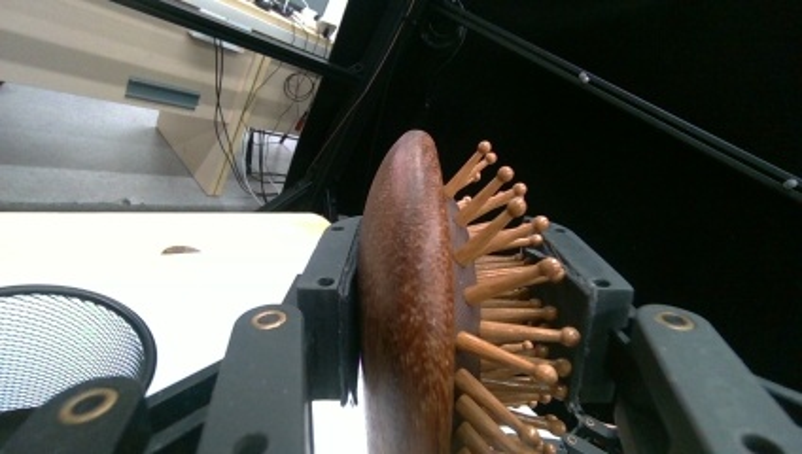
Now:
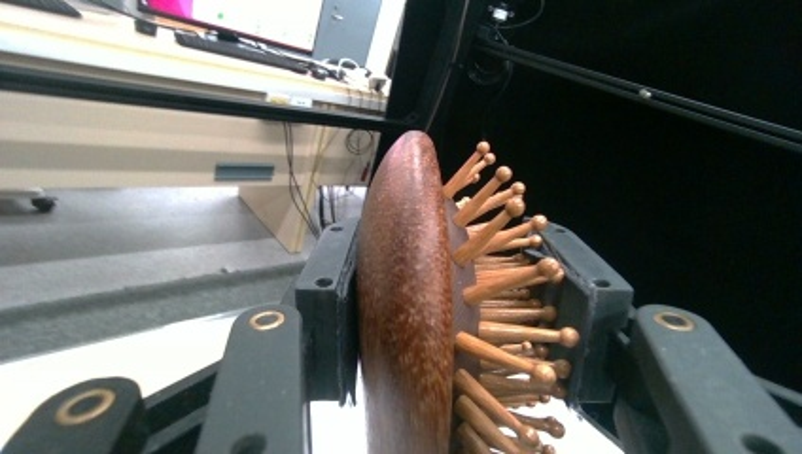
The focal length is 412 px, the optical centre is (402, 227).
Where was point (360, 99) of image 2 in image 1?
[305, 40]
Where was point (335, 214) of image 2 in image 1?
[264, 165]
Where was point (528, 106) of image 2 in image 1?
[474, 77]
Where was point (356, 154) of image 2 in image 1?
[294, 100]
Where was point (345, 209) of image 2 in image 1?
[275, 161]
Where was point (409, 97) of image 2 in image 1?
[357, 46]
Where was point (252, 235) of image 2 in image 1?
[166, 170]
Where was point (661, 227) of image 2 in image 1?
[578, 210]
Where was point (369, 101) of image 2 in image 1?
[315, 45]
